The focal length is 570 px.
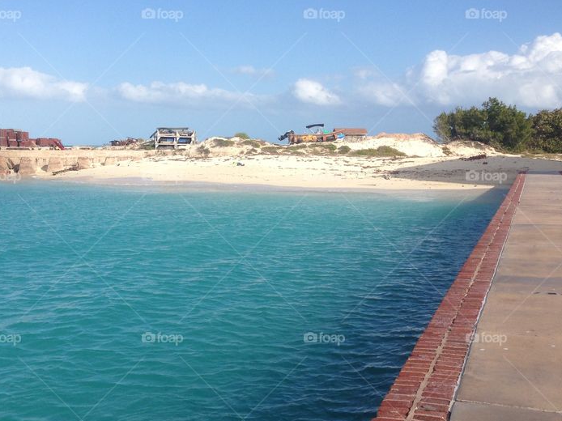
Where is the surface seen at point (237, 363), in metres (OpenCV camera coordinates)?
(-0.73, 2.58, 9.58)

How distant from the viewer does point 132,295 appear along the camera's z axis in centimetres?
1373

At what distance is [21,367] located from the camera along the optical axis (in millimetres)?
9678

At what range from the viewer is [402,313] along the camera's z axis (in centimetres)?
1166

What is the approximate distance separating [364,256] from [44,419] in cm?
1159

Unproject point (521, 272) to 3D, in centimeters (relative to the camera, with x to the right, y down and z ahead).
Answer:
(398, 103, 923)

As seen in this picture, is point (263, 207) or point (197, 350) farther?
point (263, 207)

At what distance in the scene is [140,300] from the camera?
13325mm

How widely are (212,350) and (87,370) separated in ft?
6.87

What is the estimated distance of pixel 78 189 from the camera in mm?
43217

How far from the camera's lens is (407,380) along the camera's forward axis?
533 cm

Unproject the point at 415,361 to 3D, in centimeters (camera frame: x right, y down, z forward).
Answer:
(139, 155, 576)

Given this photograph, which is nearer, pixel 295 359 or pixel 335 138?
pixel 295 359

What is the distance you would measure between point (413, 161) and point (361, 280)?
1434 inches

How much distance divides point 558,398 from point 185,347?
696cm

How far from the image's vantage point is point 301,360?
9.56 metres

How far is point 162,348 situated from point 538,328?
6496 millimetres

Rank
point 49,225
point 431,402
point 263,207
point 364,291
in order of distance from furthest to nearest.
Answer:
point 263,207
point 49,225
point 364,291
point 431,402

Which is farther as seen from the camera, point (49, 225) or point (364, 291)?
point (49, 225)

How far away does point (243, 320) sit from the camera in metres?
11.8

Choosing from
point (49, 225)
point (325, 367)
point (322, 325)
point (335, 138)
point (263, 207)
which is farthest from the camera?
point (335, 138)

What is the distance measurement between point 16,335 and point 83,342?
1.47 m

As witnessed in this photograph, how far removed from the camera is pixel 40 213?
30.3 metres
